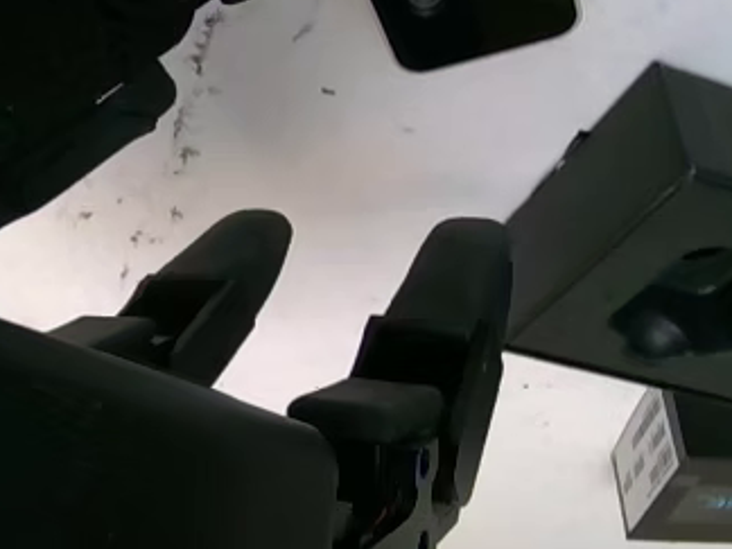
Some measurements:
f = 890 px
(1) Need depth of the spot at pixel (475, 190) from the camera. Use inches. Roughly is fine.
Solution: 11
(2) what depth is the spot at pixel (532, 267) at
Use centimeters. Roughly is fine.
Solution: 26
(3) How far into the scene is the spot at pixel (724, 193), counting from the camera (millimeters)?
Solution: 213
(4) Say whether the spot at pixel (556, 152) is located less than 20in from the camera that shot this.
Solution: Yes
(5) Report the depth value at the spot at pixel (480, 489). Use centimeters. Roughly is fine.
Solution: 48
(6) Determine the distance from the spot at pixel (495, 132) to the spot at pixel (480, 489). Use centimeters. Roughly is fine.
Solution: 28
